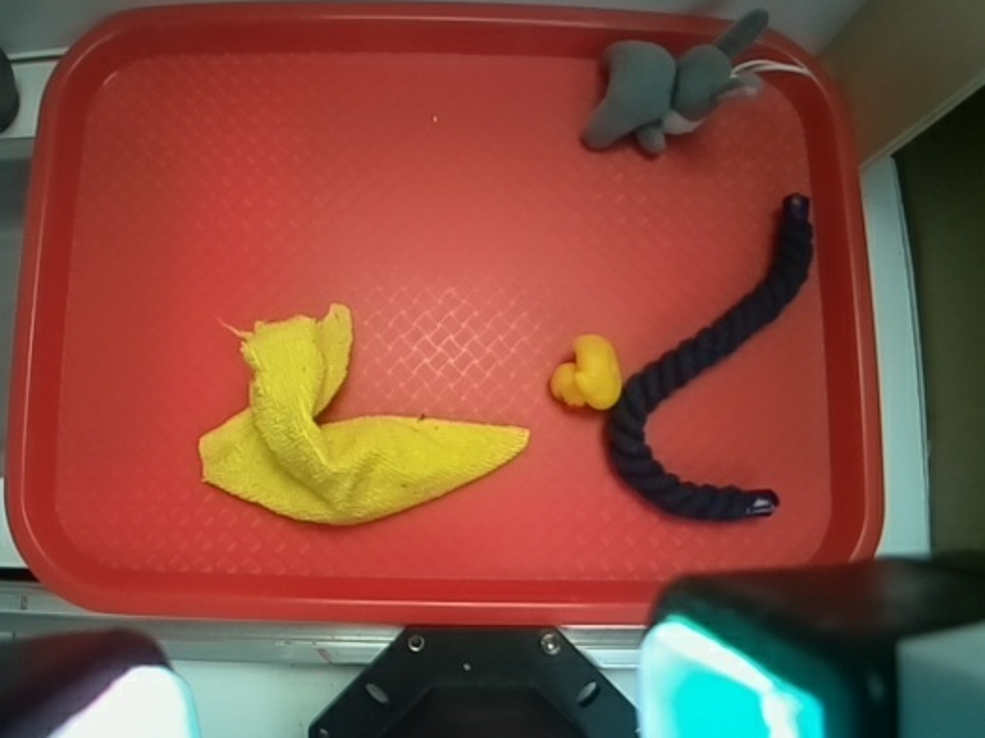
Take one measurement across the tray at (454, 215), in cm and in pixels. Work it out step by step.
Real span ≈ 40.0 cm
Edges: (17, 314), (871, 314)
Span in the image = 871 − 17 = 854 px
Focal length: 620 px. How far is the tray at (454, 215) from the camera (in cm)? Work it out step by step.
Depth = focal length × real span / span in the image = 620 × 40.0 / 854 = 29.0 cm
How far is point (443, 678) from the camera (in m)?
0.260
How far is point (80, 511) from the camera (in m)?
0.282
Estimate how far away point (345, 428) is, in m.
0.263
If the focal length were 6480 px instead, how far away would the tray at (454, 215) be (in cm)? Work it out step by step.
Depth = focal length × real span / span in the image = 6480 × 40.0 / 854 = 303.5 cm
